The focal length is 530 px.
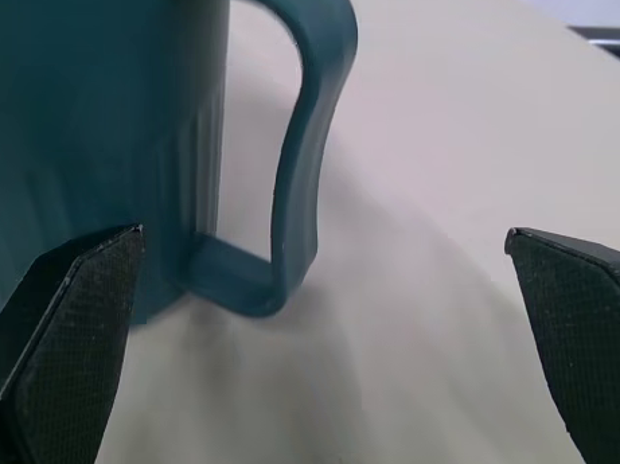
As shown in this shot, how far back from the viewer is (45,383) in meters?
0.060

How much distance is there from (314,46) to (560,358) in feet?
0.205

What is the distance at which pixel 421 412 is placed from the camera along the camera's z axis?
0.127 meters

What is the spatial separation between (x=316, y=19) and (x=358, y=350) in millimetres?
84

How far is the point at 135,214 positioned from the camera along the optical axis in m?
0.103

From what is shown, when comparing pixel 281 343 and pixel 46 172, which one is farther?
pixel 281 343

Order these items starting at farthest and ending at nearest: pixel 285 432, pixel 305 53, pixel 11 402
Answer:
pixel 285 432, pixel 305 53, pixel 11 402

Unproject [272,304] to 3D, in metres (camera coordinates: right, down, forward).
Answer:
(-0.009, 0.016, 0.120)

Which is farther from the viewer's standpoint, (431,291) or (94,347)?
(431,291)

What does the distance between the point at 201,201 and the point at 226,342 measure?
36mm

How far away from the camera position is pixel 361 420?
4.83 inches

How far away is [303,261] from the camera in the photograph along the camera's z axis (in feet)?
0.391

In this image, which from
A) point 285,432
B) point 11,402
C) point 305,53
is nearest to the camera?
point 11,402

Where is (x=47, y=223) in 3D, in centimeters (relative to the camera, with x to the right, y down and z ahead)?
(-4.9, -0.1, 9.5)

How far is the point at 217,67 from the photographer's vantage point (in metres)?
0.103

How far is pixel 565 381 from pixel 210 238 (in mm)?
83

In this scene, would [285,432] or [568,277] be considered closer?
[568,277]

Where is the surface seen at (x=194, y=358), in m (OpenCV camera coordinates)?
(-0.028, 0.030, 0.125)

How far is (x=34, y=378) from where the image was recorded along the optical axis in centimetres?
5.7

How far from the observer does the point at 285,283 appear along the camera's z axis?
0.115 m

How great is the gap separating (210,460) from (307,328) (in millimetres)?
41

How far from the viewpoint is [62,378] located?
63mm
